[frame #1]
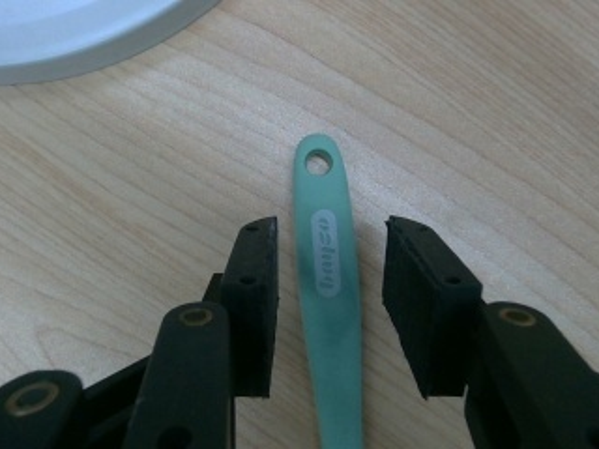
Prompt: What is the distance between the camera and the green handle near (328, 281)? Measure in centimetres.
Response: 11.7 cm

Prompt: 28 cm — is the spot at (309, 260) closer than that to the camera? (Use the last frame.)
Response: Yep

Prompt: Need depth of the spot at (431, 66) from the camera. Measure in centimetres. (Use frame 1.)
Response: 12.4 cm

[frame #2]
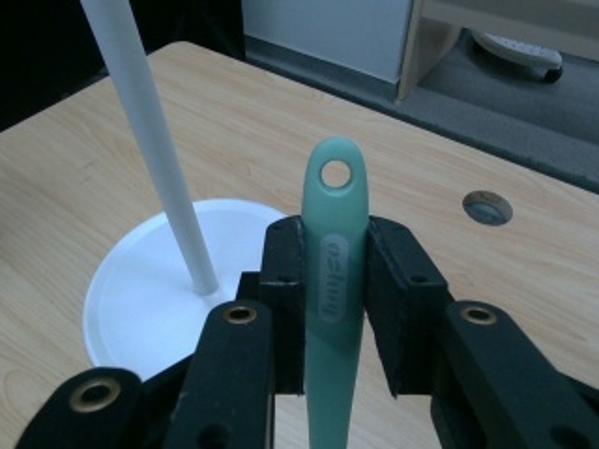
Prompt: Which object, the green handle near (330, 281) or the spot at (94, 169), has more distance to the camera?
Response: The spot at (94, 169)

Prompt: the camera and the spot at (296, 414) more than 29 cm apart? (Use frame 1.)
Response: Nope

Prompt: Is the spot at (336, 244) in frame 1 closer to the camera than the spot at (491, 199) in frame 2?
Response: Yep

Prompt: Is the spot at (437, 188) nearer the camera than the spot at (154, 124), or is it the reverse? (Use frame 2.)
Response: The spot at (154, 124)

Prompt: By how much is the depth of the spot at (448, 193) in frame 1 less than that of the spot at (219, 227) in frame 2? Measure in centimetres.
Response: 27.0 cm

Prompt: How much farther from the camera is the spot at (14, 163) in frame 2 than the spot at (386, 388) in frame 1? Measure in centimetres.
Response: 35.2 cm

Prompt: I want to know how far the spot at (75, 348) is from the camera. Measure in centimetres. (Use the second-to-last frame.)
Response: 12.4 cm

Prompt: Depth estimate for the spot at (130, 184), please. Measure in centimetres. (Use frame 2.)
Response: 44.7 cm

